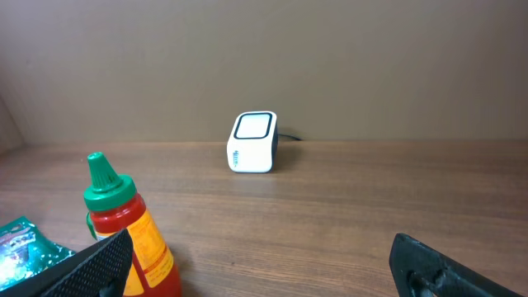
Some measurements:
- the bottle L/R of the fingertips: left
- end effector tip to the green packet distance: 41.8 centimetres
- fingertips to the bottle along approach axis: 10.5 centimetres
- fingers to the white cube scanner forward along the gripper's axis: 40.5 centimetres
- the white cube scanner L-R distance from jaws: 1.8 centimetres left
